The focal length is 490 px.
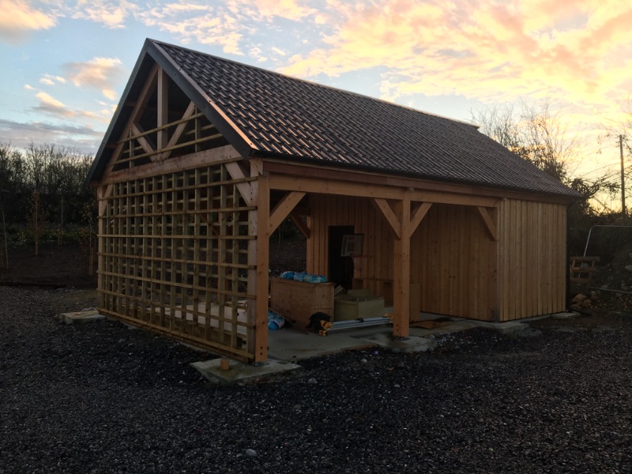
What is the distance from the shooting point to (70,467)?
3.73 meters

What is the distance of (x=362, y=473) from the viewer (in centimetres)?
365

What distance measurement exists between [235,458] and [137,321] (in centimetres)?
579

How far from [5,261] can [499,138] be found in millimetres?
22667

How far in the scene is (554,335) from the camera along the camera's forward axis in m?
9.20

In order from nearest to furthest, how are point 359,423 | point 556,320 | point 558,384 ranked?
point 359,423 < point 558,384 < point 556,320

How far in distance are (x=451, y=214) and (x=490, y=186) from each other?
1.50 metres

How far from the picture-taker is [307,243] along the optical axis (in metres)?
13.3

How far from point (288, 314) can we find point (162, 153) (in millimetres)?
3603

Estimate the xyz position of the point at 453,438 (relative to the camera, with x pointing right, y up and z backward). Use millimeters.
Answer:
(1203, -1755, -4289)

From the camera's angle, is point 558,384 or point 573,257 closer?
point 558,384

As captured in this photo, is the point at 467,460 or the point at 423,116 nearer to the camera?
the point at 467,460

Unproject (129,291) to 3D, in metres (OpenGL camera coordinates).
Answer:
(-3.63, -1.07, -9.59)

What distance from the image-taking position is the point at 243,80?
28.7 feet

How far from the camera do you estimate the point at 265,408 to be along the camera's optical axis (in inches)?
197

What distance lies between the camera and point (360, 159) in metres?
7.44

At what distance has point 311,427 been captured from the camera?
4.53 meters

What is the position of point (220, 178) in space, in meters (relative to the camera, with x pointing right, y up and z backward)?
(-1.36, 0.83, -7.00)

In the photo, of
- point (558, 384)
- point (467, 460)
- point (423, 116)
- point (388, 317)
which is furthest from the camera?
point (423, 116)

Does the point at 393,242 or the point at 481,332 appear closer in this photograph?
the point at 481,332

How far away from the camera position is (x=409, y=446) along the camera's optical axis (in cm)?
411

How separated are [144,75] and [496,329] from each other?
8.03 metres

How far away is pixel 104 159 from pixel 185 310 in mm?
4335
